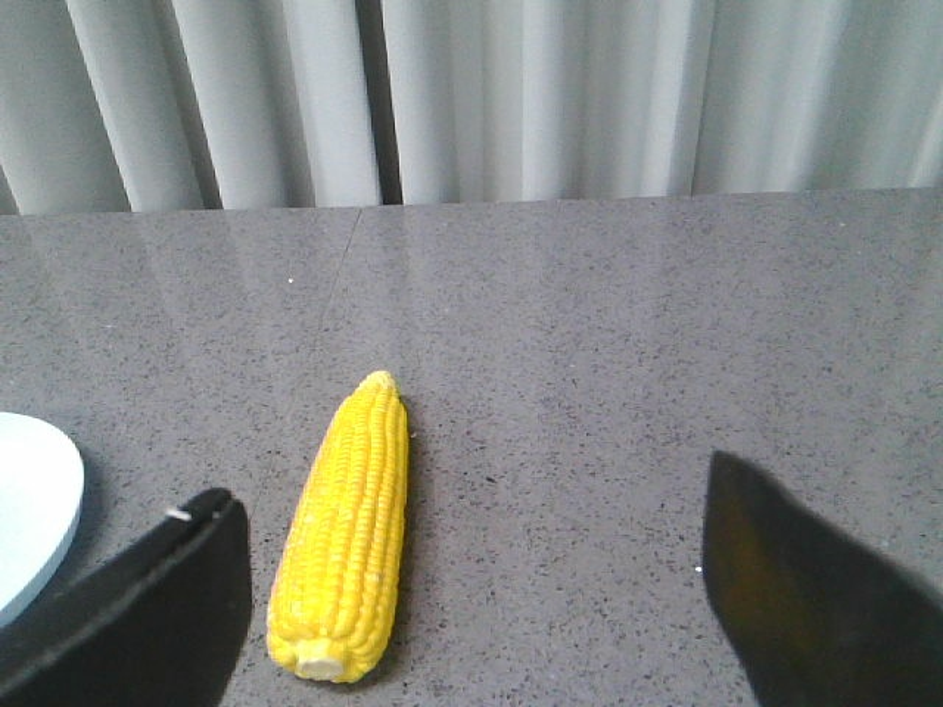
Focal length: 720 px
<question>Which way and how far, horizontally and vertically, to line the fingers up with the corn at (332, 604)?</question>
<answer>2.2 inches left, then 4.9 inches down</answer>
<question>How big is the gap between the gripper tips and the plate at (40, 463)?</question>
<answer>around 14.4 inches</answer>
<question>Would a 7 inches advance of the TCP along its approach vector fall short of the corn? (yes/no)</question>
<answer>no</answer>
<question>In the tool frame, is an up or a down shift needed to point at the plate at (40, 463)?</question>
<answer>down</answer>
